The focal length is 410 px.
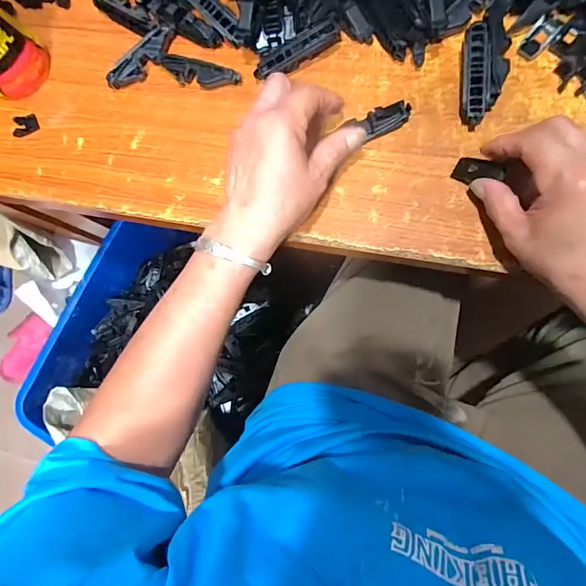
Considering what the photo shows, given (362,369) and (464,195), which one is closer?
(464,195)

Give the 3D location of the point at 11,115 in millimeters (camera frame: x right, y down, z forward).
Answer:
(-284, -179, 412)

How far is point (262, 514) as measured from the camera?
233 mm

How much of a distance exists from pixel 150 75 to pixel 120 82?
0.029 m

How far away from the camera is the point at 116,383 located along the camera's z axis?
0.305 meters

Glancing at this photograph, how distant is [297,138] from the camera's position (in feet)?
0.953

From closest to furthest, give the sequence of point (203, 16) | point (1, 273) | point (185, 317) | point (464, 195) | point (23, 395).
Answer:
point (185, 317) < point (464, 195) < point (203, 16) < point (23, 395) < point (1, 273)

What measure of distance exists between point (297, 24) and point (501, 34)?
6.64 inches

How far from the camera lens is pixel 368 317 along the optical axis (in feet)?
1.404

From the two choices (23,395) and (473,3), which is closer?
(473,3)

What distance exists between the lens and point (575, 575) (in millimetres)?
249

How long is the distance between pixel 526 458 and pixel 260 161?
380 millimetres

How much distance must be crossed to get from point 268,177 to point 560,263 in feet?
0.669

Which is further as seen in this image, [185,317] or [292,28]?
[292,28]

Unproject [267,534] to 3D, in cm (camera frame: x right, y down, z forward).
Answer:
(-1.4, 13.2, 22.4)

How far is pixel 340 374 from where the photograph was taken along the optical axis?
42.6 centimetres

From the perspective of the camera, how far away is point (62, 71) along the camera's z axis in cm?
41.0

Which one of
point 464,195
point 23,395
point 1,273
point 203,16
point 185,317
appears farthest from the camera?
point 1,273

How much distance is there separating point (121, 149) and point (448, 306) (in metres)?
0.384

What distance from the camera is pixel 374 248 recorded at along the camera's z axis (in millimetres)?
344

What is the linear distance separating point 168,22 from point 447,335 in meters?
0.428

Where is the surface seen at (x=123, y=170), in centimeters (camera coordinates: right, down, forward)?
(-16.3, -11.7, 39.4)

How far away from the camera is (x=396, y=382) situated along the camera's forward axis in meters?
0.418
